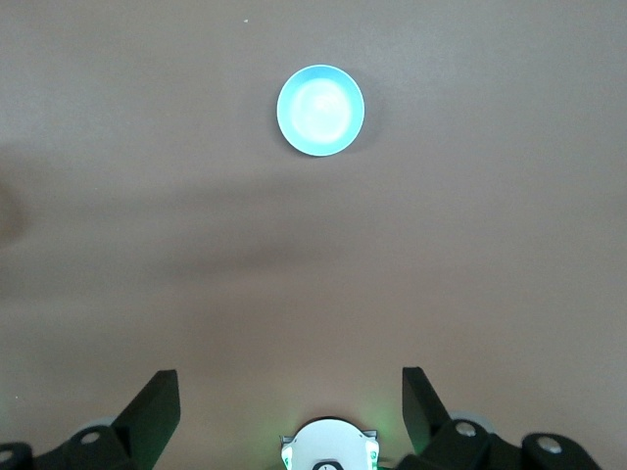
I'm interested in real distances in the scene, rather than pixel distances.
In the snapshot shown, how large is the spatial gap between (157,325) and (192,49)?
1.489ft

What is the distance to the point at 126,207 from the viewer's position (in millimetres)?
604

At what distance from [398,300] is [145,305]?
43.4cm

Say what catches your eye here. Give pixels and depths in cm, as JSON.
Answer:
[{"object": "blue bowl", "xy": [320, 110], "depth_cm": 55.0}]

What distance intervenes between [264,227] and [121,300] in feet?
0.932

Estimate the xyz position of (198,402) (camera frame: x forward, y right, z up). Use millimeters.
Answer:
(709, -221, -313)

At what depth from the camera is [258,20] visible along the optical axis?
0.523 meters

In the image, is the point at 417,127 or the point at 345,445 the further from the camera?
the point at 345,445

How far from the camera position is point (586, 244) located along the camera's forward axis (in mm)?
604

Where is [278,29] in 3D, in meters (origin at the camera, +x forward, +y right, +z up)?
(0.526, -0.052, 0.289)

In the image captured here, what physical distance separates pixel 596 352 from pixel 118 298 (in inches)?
33.06

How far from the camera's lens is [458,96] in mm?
546

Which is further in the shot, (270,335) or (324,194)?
(270,335)

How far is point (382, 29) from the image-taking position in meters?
0.524

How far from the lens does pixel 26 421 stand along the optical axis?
72.9 cm

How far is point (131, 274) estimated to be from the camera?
637mm

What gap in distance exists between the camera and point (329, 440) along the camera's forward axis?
0.680 meters
